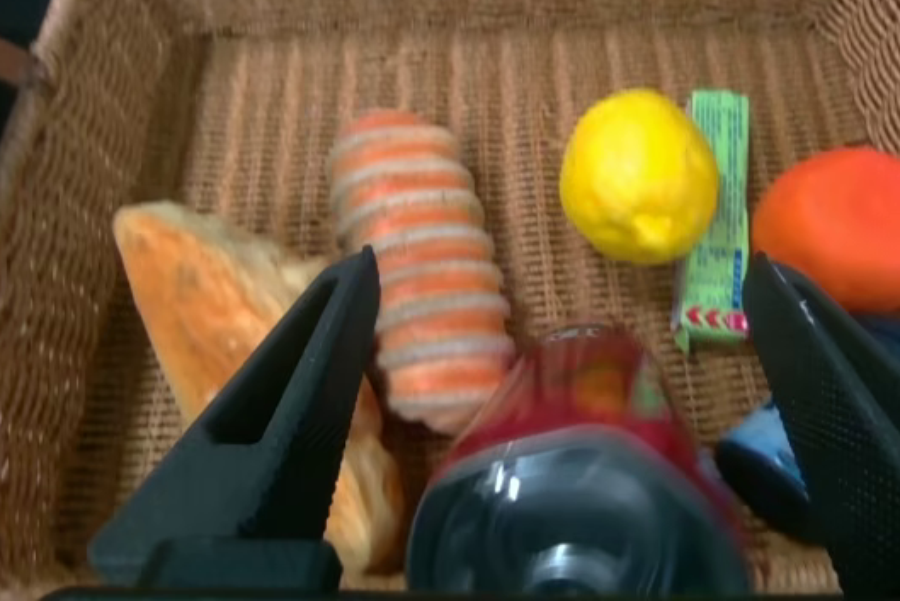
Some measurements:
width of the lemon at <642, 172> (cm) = 6.9
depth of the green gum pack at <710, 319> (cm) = 23.7
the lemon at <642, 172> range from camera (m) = 0.211
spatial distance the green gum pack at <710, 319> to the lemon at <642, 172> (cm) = 7.2
